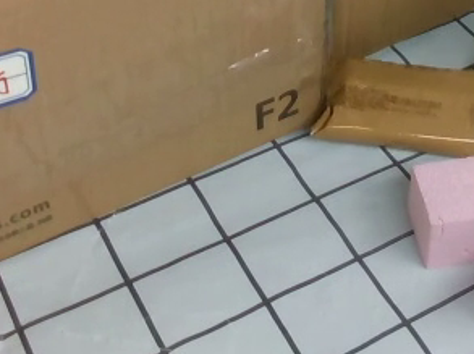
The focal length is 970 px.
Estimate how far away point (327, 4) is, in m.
0.466
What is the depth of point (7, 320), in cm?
42.6
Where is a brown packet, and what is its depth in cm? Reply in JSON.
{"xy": [442, 112], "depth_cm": 51.0}
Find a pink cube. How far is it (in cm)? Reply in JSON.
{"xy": [457, 209], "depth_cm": 43.6}
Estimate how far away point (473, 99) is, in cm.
51.8
